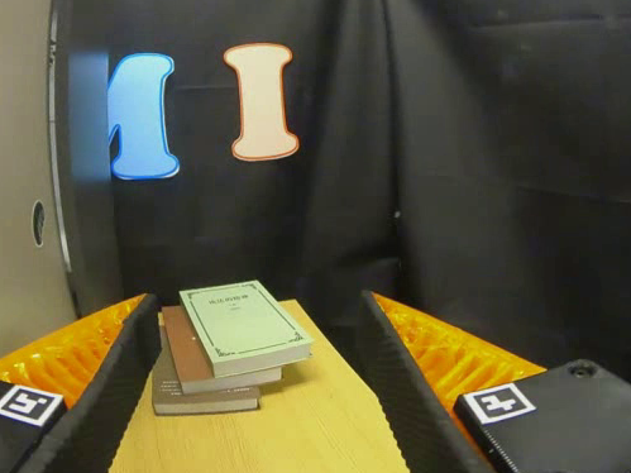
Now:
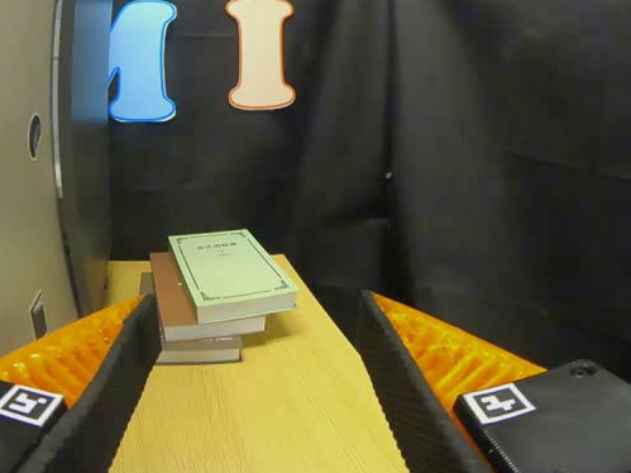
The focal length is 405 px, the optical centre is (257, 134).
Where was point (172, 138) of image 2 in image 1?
[177, 193]
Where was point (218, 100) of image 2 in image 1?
[221, 153]
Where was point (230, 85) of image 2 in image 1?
[233, 137]
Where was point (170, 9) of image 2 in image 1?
[167, 62]
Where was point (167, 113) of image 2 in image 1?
[171, 169]
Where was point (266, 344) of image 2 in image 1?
[283, 391]
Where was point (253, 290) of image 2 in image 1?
[268, 343]
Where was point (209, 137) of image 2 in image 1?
[214, 190]
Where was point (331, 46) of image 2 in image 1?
[332, 90]
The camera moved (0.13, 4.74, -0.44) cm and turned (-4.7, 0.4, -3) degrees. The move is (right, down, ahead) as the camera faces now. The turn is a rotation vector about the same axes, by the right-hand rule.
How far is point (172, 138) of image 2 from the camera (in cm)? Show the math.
Match in image 1: (177, 193)
Lens distortion: too large to triangulate
Estimated depth ≈ 84.0 cm
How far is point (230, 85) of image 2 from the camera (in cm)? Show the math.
Match in image 1: (233, 137)
Lens distortion: too large to triangulate
Estimated depth ≈ 87.9 cm
